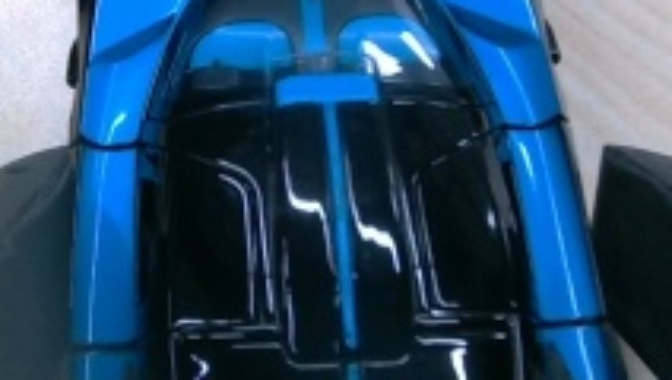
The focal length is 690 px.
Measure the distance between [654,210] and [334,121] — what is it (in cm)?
3.8

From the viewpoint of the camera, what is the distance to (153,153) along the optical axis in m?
0.08

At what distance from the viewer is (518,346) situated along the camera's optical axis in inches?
2.87

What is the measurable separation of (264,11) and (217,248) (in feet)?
0.09

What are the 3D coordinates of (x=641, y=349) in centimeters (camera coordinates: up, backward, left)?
(-1.9, -8.6, -3.6)

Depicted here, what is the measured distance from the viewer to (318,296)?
0.231 feet

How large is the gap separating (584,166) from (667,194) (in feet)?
0.12

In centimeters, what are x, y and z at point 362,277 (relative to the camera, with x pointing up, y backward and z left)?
(-0.9, -7.1, -0.3)

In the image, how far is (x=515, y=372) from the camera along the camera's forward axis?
72mm

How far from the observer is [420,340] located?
7.1 centimetres

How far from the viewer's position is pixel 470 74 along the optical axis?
0.08 meters

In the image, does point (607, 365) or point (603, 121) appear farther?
point (603, 121)

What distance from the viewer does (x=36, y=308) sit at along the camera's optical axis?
70mm

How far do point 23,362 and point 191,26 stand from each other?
41 mm

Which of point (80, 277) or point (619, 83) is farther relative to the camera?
point (619, 83)

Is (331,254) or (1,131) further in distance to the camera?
(1,131)

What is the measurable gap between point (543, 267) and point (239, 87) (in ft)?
0.13

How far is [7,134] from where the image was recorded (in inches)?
4.32

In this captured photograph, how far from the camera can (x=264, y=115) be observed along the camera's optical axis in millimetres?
75

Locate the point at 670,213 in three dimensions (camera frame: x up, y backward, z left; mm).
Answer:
(-2, -79, -36)

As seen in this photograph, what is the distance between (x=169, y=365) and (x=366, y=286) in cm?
2.2
